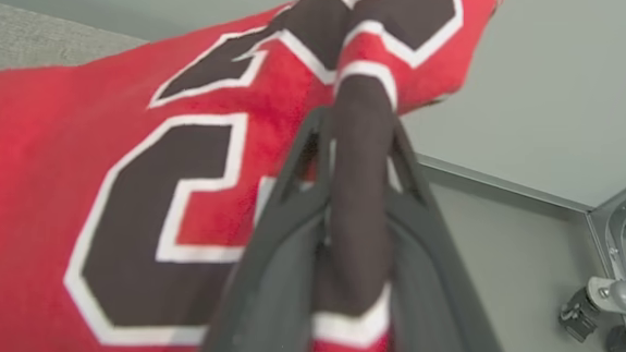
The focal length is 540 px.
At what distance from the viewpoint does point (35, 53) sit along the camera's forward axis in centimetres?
24.4

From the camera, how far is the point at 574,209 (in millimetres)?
815

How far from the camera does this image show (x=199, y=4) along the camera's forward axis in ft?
1.77

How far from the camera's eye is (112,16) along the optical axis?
1.810 feet

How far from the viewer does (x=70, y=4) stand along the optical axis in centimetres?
53.9

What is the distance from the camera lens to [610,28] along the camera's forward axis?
53.2 cm

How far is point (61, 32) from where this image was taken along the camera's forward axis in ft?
0.86
